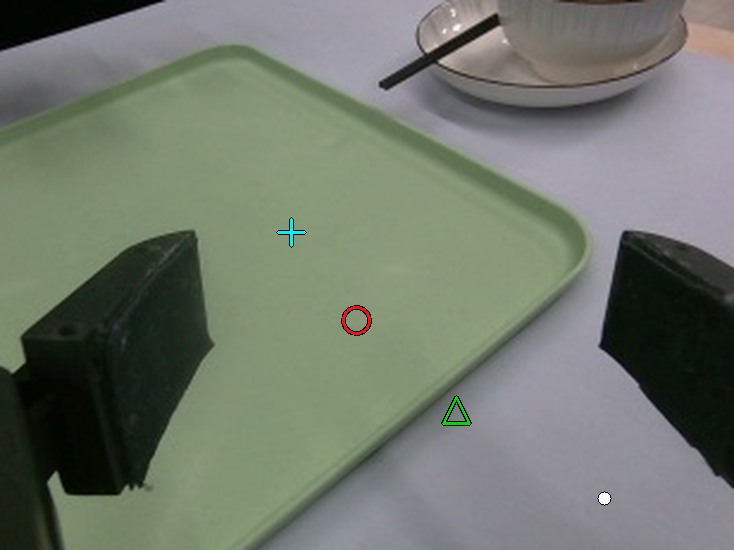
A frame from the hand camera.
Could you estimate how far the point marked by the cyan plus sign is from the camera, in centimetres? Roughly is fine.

around 28 centimeters

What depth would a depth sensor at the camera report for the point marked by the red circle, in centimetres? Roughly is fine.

around 23 centimeters

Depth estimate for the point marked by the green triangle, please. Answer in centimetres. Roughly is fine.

around 20 centimeters

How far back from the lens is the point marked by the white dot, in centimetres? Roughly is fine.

around 17 centimeters

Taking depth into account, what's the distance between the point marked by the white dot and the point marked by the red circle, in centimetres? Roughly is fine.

around 12 centimeters

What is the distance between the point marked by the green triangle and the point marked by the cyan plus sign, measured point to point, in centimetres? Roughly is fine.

around 13 centimeters

